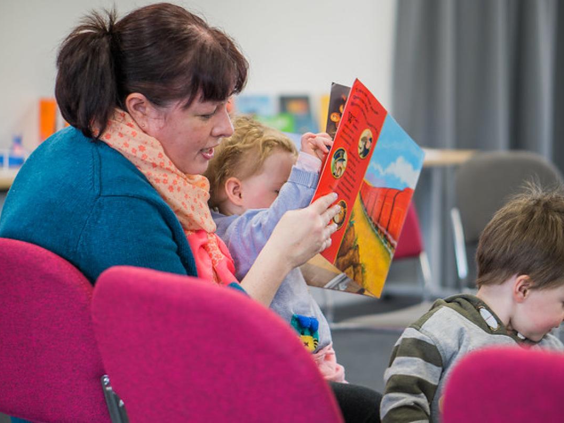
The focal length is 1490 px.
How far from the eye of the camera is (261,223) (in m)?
2.90

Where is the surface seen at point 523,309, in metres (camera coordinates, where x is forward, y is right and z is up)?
(2.58, 0.42, -0.17)

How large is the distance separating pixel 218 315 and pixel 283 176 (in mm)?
1779

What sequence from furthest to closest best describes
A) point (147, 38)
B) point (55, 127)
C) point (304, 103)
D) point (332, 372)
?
point (304, 103) > point (55, 127) > point (332, 372) > point (147, 38)

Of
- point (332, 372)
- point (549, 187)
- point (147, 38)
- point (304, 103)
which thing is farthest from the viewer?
point (304, 103)

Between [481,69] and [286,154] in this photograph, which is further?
[481,69]

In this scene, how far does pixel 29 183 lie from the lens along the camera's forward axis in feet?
7.97

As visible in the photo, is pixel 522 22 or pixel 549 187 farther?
pixel 522 22

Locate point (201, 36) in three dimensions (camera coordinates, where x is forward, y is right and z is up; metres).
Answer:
(2.50, -0.13, 0.29)

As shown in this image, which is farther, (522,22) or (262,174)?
(522,22)

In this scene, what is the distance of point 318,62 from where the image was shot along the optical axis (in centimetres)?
849

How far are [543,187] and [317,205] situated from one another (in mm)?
3096

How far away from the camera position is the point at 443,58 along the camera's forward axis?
8664mm

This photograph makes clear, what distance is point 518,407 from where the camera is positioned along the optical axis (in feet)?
4.13

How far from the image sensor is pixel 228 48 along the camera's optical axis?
8.54 feet

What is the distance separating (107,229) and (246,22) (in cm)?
578

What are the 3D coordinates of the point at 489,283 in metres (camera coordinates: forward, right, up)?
(2.65, 0.37, -0.13)

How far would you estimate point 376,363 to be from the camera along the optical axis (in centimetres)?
659

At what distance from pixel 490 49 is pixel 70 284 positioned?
7.01 m

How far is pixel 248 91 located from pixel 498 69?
67.1 inches

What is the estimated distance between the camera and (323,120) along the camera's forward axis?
8.05 m

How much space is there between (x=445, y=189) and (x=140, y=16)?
20.3 ft

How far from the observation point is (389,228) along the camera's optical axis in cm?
305
